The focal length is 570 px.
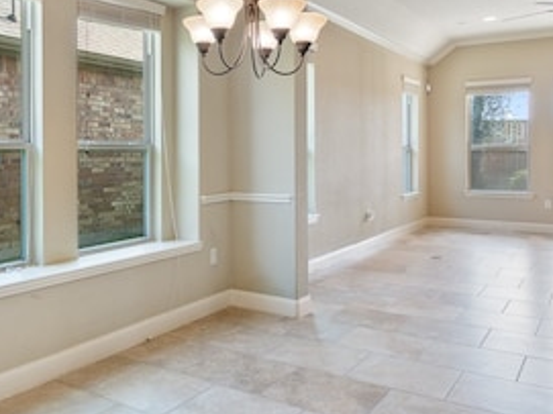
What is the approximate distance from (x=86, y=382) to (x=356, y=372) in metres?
1.59

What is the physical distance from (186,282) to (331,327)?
3.67 feet

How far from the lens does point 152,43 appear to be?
4.23m

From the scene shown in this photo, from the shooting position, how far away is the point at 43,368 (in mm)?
3133

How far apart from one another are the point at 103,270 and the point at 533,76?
27.4 feet

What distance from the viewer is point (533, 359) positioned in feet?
13.6

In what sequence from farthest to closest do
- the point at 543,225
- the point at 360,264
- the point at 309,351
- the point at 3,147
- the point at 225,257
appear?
the point at 543,225 > the point at 360,264 > the point at 225,257 > the point at 309,351 > the point at 3,147

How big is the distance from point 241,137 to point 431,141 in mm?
6481

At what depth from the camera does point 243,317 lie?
4.67 metres

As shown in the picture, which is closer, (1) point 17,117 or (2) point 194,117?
(1) point 17,117

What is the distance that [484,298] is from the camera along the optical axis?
5.69 m

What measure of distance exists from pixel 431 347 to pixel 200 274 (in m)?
1.66

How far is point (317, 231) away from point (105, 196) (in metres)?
3.20

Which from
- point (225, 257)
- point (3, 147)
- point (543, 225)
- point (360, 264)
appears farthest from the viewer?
point (543, 225)

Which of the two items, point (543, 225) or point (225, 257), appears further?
point (543, 225)

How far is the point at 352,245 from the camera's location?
24.9 feet

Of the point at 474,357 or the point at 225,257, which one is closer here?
the point at 474,357

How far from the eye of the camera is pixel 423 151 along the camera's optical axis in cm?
1043

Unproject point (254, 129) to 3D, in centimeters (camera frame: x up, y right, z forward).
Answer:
(64, -22, 468)

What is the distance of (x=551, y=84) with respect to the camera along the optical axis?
31.9 ft

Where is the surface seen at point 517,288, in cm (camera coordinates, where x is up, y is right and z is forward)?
(-72, 214, 615)

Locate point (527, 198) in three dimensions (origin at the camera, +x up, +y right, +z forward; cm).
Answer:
(20, 371, 1008)

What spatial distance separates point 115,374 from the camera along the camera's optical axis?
3349 millimetres
